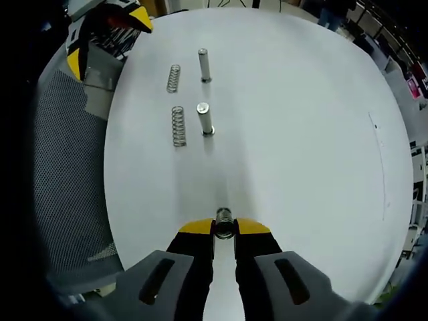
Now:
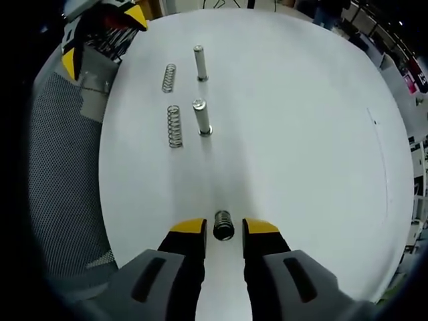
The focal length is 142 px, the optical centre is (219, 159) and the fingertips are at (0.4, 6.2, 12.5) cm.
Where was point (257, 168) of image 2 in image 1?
[257, 168]
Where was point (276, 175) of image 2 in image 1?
[276, 175]
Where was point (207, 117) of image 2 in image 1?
[210, 119]
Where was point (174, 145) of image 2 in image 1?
[178, 144]
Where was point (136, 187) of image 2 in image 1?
[141, 185]
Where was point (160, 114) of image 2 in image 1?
[164, 114]
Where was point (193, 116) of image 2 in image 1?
[196, 116]
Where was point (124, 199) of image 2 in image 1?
[129, 197]
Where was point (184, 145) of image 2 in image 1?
[187, 144]
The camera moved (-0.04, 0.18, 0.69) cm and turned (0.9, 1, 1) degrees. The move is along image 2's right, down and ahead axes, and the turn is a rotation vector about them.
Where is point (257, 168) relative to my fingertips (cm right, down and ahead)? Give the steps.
In image 1: (257, 168)
Lens distortion: small
With the camera's turn undone = (257, 168) rotated by (-0.9, -1, -1) degrees = (255, 170)
Shift in x = 255 - 257 = -2 px, too small to triangulate
Depth ≈ 15.7 cm
Right of the camera = (x - centre x) * depth / focal length = (257 - 219) * 15.7 / 142 = 4.2 cm
Down from the camera = (y - centre y) * depth / focal length = (168 - 159) * 15.7 / 142 = 1.0 cm
From the fingertips = (right, down, depth) - fingertips = (4.2, 1.0, 15.7) - (0.4, 6.2, 12.5) = (3.8, -5.2, 3.2) cm
If I closed now, would that point be between the fingertips? no
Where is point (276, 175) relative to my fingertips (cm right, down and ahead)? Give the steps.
In image 1: (276, 175)
Lens distortion: small
With the camera's turn undone = (276, 175) rotated by (-0.9, -1, -1) degrees = (274, 176)
Shift in x = 274 - 276 = -2 px, too small to triangulate
Depth ≈ 15.5 cm
Right of the camera ≈ 6.6 cm
Down from the camera ≈ 1.9 cm
From the fingertips = (right, down, depth) - fingertips = (6.6, 1.9, 15.5) - (0.4, 6.2, 12.5) = (6.2, -4.3, 3.0) cm
If I closed now, would that point be between the fingertips? no
